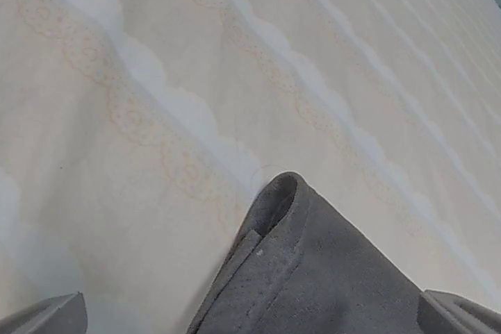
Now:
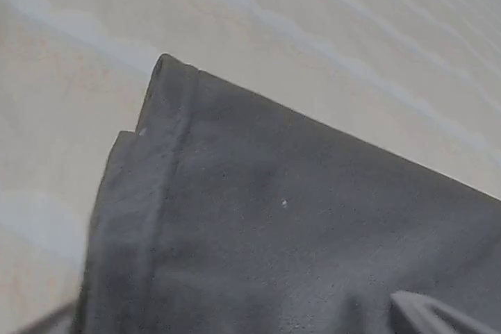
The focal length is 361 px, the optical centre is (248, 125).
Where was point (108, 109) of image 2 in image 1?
[202, 220]
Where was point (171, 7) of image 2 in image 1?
[278, 111]
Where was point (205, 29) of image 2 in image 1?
[304, 143]
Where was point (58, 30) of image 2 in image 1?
[169, 114]
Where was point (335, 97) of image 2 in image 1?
[398, 238]
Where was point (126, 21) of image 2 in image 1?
[235, 119]
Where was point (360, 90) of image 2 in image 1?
[419, 232]
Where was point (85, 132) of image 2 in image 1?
[176, 243]
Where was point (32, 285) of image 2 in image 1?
out of view
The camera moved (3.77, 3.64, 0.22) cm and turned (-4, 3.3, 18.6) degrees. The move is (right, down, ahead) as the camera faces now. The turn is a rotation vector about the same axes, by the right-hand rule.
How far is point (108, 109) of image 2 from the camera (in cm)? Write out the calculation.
In image 1: (202, 220)
Lens distortion: too large to triangulate
Depth by eye ≈ 12.7 cm
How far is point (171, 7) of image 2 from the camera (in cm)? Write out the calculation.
In image 1: (278, 111)
Lens distortion: small
With the camera's turn undone = (278, 111) rotated by (4, -3.3, -18.6) degrees = (247, 81)
Shift in x = 247 - 171 = 76 px
Pixels from centre = 247 - 248 = -1 px
Depth = (focal length * move right - pixels from centre * move ahead) / shift = (361 * 3.77 - (-1) * 0.22) / 76 = (1360.97 - (-0.22)) / 76 = 1361.19 / 76 = 17.9 cm
